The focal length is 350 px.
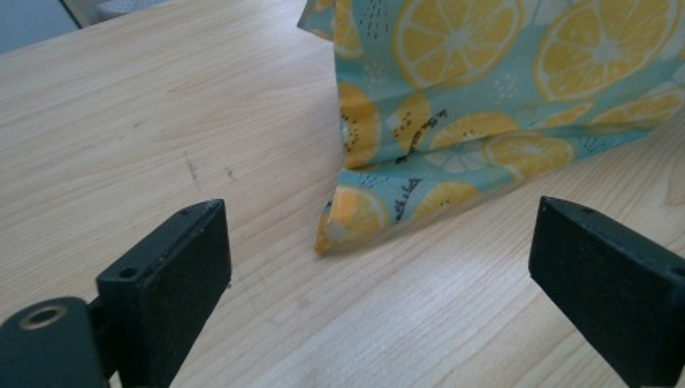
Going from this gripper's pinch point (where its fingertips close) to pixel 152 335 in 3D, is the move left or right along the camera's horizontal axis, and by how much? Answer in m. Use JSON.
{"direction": "left", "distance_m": 0.044}

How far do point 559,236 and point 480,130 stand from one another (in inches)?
5.10

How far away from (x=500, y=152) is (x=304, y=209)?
118 mm

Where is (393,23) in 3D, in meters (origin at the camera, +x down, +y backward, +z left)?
(-0.078, -0.159, -0.023)

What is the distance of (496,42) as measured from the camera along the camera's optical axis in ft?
0.574

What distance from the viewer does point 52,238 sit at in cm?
20.6

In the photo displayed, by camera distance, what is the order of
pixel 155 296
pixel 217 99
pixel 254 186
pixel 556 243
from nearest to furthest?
pixel 155 296, pixel 556 243, pixel 254 186, pixel 217 99

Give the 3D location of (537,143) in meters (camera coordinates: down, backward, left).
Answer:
(-0.030, -0.206, -0.115)

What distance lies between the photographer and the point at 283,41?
322 mm

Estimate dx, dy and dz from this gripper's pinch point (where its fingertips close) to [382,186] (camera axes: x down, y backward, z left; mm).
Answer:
(-11, -68, -11)

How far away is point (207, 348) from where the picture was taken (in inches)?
6.27

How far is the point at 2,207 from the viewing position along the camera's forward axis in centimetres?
22.4

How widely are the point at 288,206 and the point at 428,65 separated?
0.108 meters

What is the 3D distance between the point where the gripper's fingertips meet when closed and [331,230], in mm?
63

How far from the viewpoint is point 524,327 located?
0.154 meters

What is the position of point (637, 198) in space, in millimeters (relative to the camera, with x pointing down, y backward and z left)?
(2, -188, -159)

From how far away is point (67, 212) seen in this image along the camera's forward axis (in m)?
0.217

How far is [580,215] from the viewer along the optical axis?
0.080 meters

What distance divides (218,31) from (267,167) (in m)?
0.201

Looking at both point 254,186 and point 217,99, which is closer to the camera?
point 254,186

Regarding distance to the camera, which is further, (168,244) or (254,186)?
(254,186)

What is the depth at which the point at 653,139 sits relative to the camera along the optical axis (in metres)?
0.212

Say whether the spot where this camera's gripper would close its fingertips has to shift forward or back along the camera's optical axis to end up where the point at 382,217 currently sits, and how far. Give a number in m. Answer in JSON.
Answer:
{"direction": "forward", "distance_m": 0.064}

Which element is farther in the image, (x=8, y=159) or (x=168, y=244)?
(x=8, y=159)

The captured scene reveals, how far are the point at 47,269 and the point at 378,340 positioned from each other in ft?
0.609

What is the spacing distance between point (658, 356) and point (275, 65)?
0.297m

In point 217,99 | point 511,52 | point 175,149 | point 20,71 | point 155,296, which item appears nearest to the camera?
point 155,296
